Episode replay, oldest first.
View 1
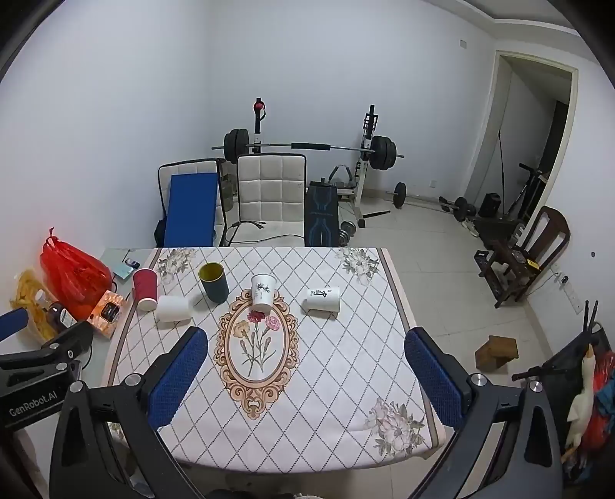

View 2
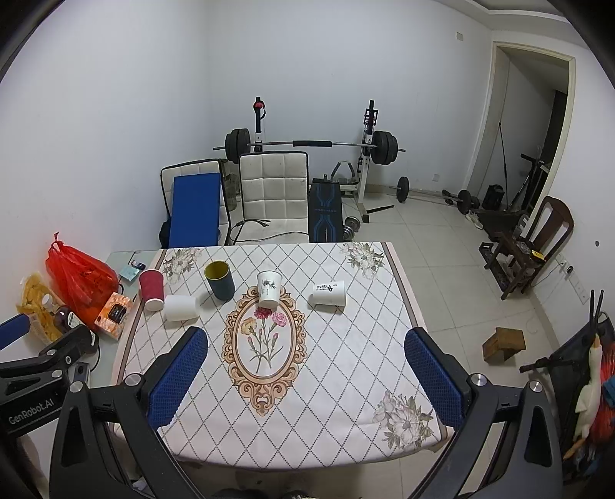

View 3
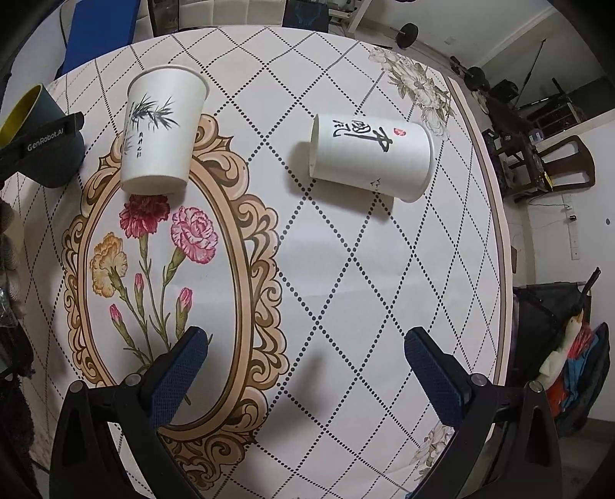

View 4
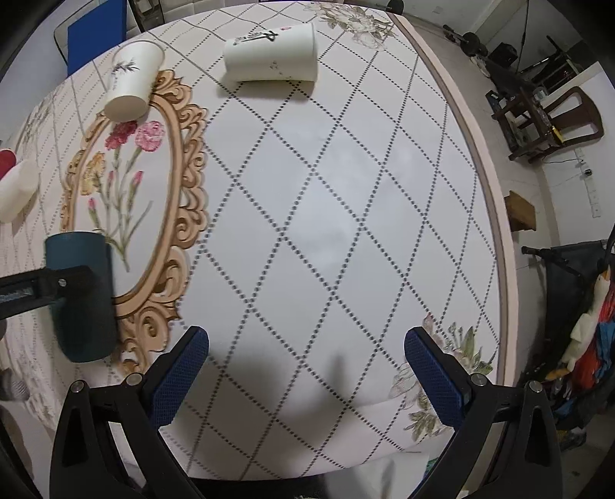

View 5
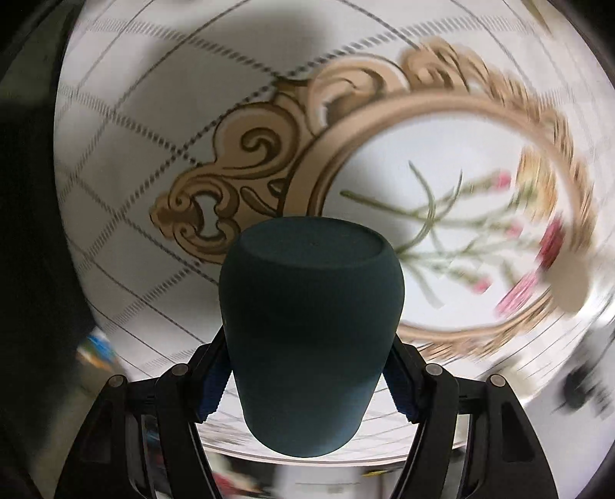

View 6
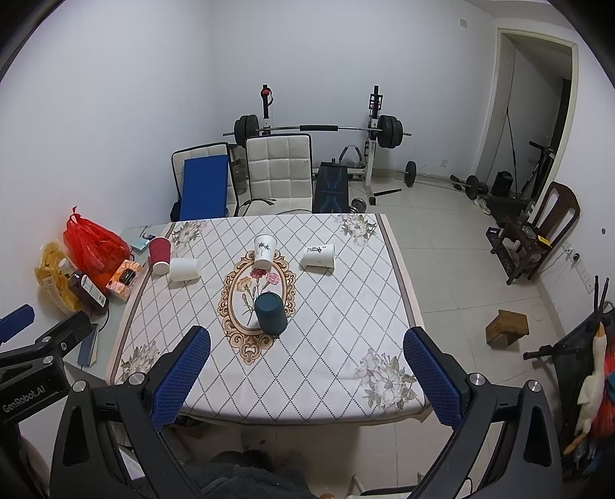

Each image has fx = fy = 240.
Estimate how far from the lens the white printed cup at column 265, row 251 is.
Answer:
In camera coordinates, the white printed cup at column 265, row 251 has a depth of 68 cm.
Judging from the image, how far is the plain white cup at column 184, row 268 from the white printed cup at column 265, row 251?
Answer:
Measured in 3D, the distance from the plain white cup at column 184, row 268 to the white printed cup at column 265, row 251 is 25 cm.
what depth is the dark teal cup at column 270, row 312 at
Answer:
The dark teal cup at column 270, row 312 lies at roughly 50 cm from the camera.
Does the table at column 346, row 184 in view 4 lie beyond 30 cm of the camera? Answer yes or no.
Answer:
no
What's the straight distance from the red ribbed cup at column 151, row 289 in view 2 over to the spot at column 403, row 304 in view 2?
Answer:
The direct distance between the red ribbed cup at column 151, row 289 in view 2 and the spot at column 403, row 304 in view 2 works out to 75 cm.
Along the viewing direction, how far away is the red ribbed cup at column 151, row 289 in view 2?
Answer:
The red ribbed cup at column 151, row 289 in view 2 has a depth from the camera of 60 cm.
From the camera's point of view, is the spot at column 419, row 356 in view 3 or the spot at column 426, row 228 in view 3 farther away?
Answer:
Of the spot at column 426, row 228 in view 3 and the spot at column 419, row 356 in view 3, the more remote from the camera is the spot at column 426, row 228 in view 3.
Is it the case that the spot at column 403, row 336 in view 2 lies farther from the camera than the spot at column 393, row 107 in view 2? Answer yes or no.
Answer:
no
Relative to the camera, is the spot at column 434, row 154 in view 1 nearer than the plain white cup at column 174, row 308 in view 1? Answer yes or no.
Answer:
no
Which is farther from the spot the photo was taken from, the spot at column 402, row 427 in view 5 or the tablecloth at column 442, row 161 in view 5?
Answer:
Measured from the camera, the farther of the spot at column 402, row 427 in view 5 and the tablecloth at column 442, row 161 in view 5 is the spot at column 402, row 427 in view 5.
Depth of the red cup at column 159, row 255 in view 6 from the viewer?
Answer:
Seen from the camera, the red cup at column 159, row 255 in view 6 lies at a depth of 68 cm.
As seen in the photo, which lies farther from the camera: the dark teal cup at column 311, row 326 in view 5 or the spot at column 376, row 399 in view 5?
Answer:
From the camera's viewpoint, the farther of the dark teal cup at column 311, row 326 in view 5 and the spot at column 376, row 399 in view 5 is the spot at column 376, row 399 in view 5.
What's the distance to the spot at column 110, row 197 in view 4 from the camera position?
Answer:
The estimated depth of the spot at column 110, row 197 in view 4 from the camera is 18 cm.
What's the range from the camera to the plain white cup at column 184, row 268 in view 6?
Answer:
The camera's distance to the plain white cup at column 184, row 268 in view 6 comes out to 65 cm.
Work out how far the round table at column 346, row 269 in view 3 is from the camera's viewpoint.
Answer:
The range from the camera to the round table at column 346, row 269 in view 3 is 20 cm.
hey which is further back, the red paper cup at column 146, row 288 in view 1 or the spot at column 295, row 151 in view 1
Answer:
Out of the red paper cup at column 146, row 288 in view 1 and the spot at column 295, row 151 in view 1, the one further from the camera is the spot at column 295, row 151 in view 1.
